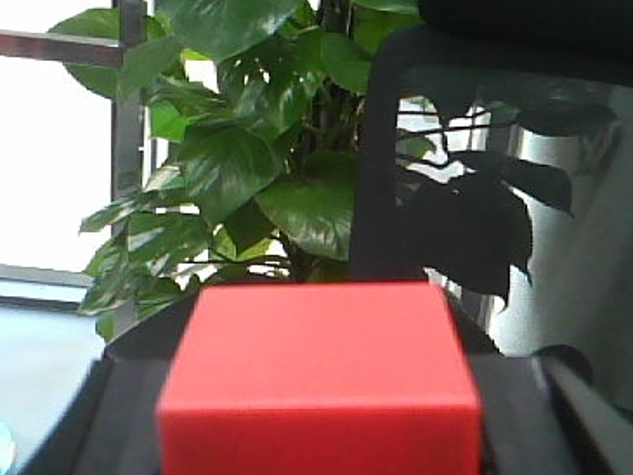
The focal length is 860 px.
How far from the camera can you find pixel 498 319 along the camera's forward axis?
0.878m

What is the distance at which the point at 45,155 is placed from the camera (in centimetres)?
199.1

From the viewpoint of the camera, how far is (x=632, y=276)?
81.9 cm

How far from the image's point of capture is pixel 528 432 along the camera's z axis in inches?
3.46

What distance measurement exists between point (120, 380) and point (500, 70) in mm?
787

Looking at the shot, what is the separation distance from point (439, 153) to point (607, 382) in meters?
0.275

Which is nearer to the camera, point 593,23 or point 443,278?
point 593,23

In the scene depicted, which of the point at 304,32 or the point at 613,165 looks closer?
the point at 613,165

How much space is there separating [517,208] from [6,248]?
154.7cm

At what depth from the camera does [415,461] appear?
80 mm

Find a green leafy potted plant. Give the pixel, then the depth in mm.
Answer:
(280, 56), 1060 mm

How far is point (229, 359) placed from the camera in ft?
0.285

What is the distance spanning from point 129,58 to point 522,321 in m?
0.623

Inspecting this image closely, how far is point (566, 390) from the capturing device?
0.309 feet

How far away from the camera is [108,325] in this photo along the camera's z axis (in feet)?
4.884

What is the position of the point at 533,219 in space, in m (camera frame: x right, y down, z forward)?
(0.216, -0.019, 0.852)

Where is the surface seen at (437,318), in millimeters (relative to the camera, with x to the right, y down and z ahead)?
(14, 9, 96)

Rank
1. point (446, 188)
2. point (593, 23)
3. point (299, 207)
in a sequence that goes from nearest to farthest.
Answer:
point (593, 23), point (446, 188), point (299, 207)
